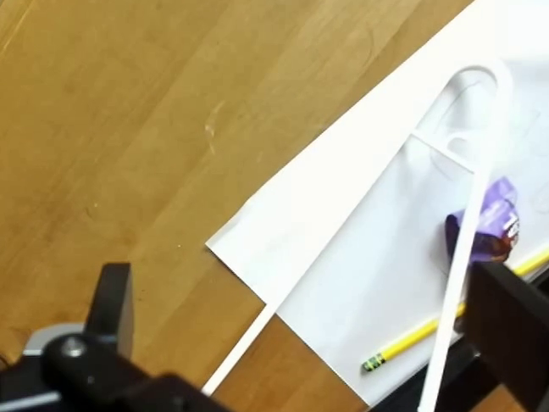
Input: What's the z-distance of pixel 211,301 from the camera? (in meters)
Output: 0.407 m
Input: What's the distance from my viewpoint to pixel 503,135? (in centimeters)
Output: 41.5 cm
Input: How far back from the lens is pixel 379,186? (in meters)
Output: 0.407 m
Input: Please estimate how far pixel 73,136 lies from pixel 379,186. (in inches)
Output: 7.6 in
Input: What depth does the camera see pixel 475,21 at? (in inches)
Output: 15.0 in
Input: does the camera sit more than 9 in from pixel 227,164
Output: yes
